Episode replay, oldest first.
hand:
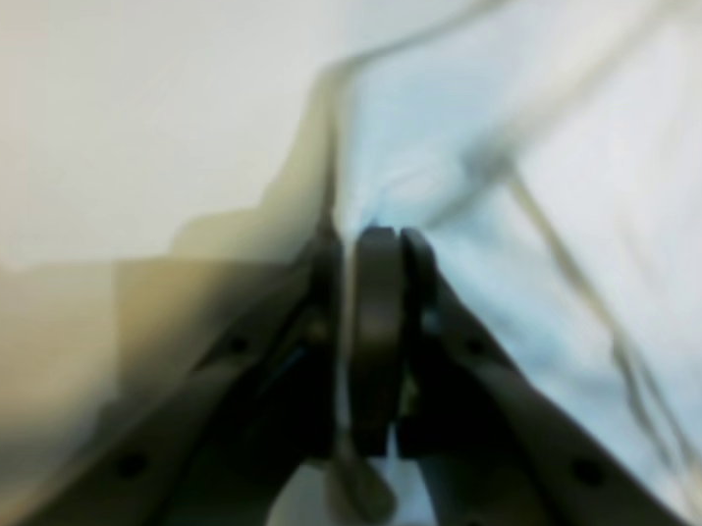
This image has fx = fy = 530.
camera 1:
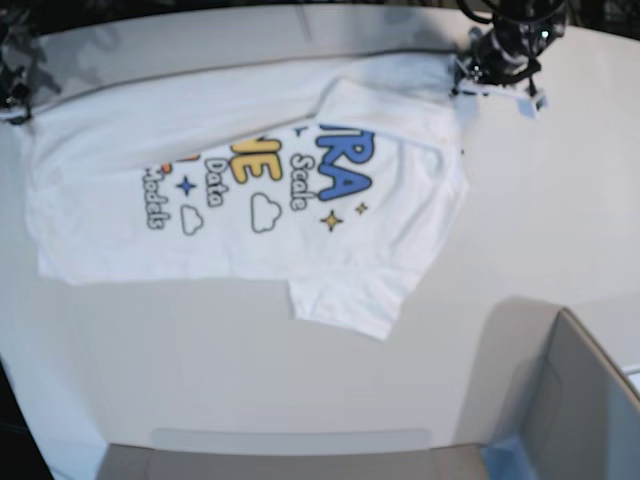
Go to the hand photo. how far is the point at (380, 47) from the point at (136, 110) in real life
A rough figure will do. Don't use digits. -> Fifty-two millimetres.
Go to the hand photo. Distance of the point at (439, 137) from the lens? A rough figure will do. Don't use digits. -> One hundred nineteen millimetres.
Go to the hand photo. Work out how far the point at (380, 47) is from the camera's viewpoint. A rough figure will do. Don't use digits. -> One hundred seventeen millimetres.
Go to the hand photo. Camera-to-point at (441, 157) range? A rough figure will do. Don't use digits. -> One hundred twenty millimetres.
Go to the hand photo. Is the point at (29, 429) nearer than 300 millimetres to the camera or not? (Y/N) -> Y.
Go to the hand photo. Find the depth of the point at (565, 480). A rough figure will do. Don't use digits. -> Sixty millimetres.
